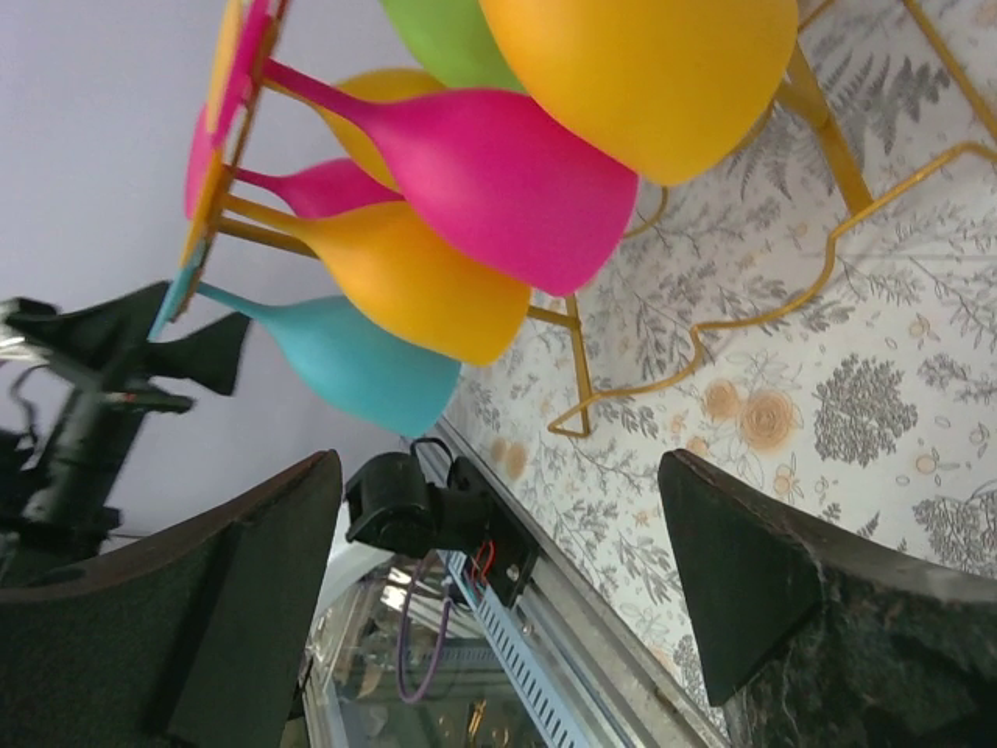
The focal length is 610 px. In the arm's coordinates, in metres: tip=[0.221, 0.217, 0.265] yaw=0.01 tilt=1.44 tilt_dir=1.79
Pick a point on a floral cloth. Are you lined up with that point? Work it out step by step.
Floral cloth: at (852, 405)
Spot straight below the gripper: (989, 555)
Gap right in the picture ≈ -0.040 m
Gap up in the picture ≈ 0.088 m
Picture right, in the arm's axes = (cos(yaw), sin(yaw)) = (cos(0.01), sin(0.01)) = (1.000, 0.010)
Picture up, in the arm's axes = (-sin(yaw), cos(yaw)) = (-0.010, 1.000)
Move = gap right · picture right + gap up · picture up = -0.040 · (1.000, 0.010) + 0.088 · (-0.010, 1.000) = (-0.041, 0.088) m
Goal = tip + move = (0.221, 0.217) + (-0.041, 0.088) = (0.180, 0.305) m
Distance to move = √((-0.041)² + 0.088²) = 0.097 m
Lined up (within 0.02 m)? 0.097 ≥ 0.02, so no
